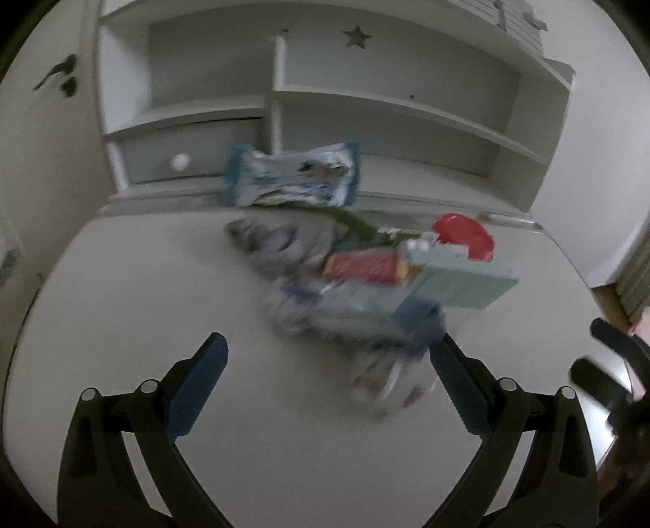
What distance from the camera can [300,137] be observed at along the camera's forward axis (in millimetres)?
402

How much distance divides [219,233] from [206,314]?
114mm

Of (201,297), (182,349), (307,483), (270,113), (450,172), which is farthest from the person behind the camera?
(450,172)

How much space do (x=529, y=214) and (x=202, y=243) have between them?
0.59 meters

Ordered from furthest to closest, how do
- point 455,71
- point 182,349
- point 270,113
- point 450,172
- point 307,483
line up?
1. point 450,172
2. point 455,71
3. point 270,113
4. point 182,349
5. point 307,483

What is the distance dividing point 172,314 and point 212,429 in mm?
111

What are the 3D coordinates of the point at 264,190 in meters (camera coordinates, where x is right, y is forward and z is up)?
(-0.071, 0.281, 0.092)

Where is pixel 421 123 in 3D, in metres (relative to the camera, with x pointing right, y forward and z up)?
(0.185, 0.392, 0.275)

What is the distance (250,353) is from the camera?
187 mm

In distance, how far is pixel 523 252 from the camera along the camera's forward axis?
1.062ft

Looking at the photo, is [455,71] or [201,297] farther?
[455,71]

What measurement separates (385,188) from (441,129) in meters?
0.20

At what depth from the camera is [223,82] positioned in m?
0.31

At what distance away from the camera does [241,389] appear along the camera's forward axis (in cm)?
16.6

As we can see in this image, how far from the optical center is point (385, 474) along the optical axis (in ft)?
0.42

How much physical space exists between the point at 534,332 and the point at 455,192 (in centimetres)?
30.4

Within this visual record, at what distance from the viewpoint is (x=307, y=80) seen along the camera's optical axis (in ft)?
1.08

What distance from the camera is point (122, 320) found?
0.611 ft

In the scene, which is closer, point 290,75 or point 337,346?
point 337,346

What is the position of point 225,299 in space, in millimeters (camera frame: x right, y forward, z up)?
(-91, 218, -29)

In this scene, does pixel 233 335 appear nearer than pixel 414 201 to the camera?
Yes

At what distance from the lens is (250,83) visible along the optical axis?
0.32 m

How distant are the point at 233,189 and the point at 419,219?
0.844 feet
